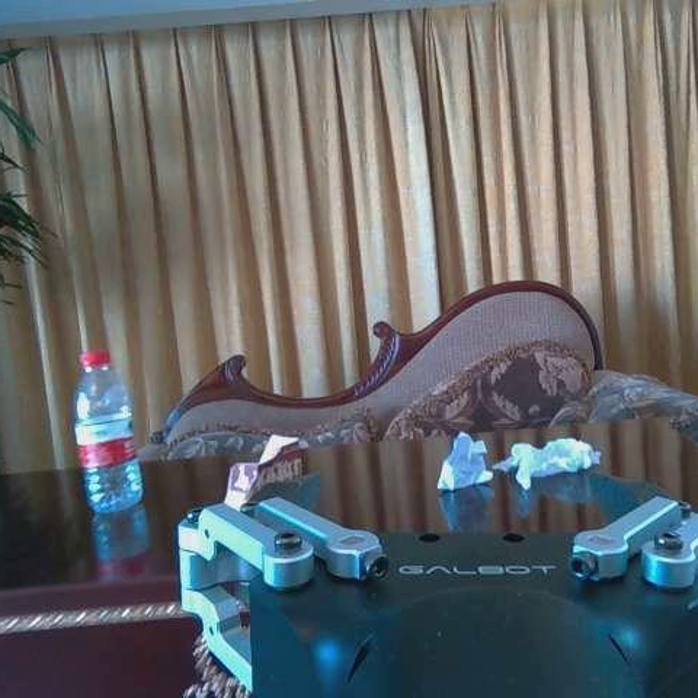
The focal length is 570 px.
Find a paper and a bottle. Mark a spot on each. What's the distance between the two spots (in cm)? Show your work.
Paper: at (463, 466), depth ~ 68.8 cm
Bottle: at (102, 406), depth ~ 71.1 cm
Difference across the image ~ 45.8 cm
Depth difference = 71.1 - 68.8 = 2.3 cm
Total distance = sqrt(difference across the image**2 + depth difference**2) = sqrt(45.8**2 + 2.3**2) = 45.9 cm
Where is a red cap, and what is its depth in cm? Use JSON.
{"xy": [95, 362], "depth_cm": 71.0}
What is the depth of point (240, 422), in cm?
200.7
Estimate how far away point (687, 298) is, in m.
2.691
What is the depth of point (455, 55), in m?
2.575
